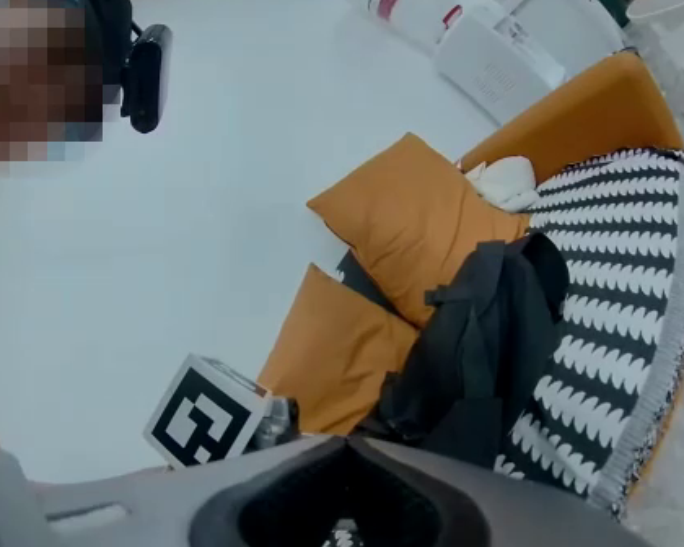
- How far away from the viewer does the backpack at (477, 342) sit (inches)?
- 10 in
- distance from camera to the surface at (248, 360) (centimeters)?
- 71 cm
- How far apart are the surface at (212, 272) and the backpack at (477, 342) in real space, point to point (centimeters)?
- 72 cm
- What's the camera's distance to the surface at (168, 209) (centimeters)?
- 70 cm
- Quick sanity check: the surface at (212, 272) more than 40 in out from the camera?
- no
